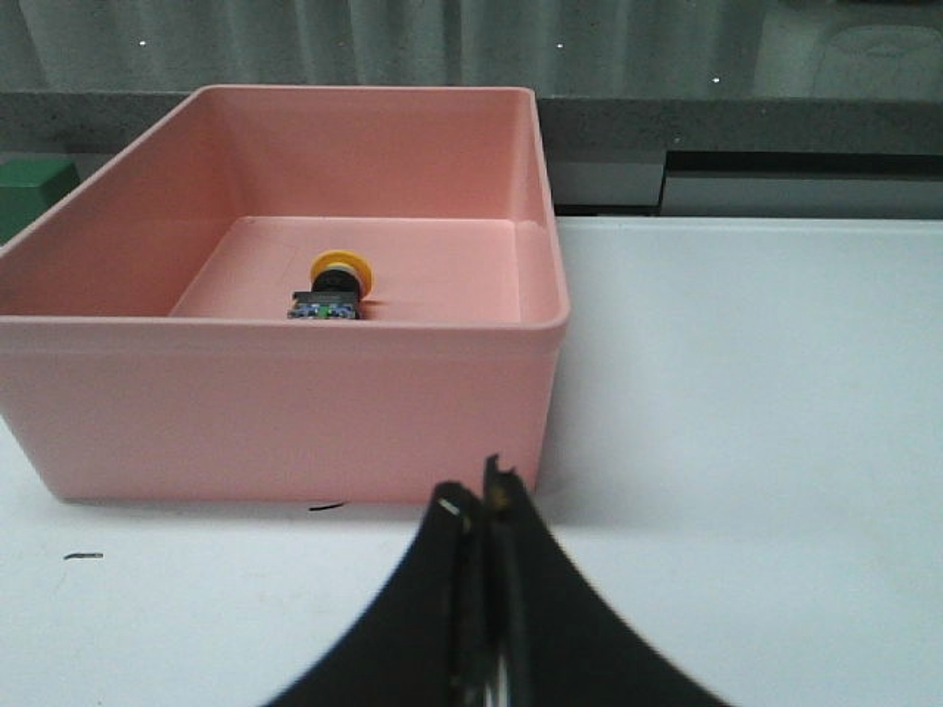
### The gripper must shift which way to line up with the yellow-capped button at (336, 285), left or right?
Left.

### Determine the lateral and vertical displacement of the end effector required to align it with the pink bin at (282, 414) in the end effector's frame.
7.8 cm left / 6.1 cm down.

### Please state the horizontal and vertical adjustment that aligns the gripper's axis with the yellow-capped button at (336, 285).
8.2 cm left / 5.0 cm down.

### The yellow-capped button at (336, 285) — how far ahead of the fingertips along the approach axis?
31.0 cm.

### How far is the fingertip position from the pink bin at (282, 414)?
19.1 cm.

